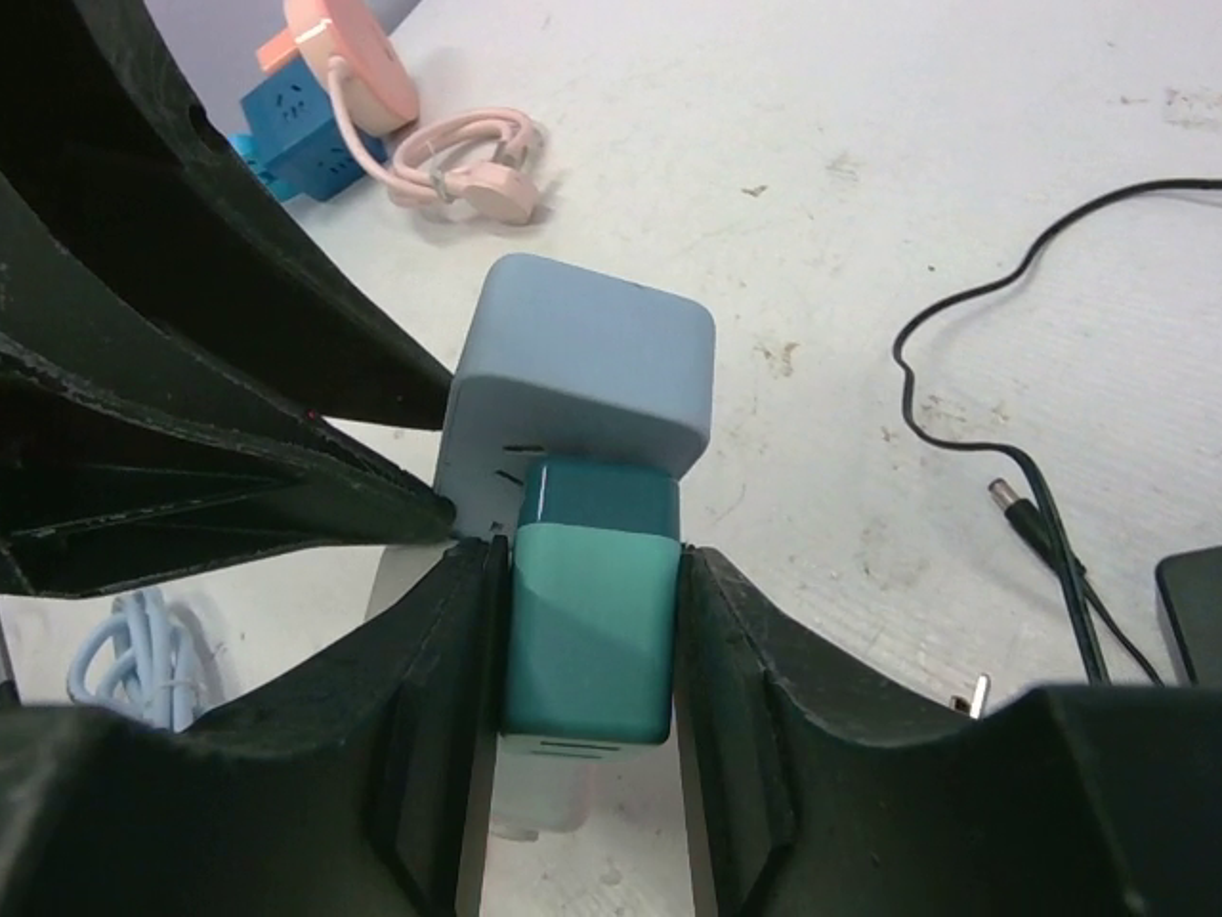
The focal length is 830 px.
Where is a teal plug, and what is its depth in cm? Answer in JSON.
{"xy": [600, 520], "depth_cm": 13.3}
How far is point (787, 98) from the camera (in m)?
0.387
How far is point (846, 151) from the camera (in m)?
0.349
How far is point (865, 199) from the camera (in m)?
0.329
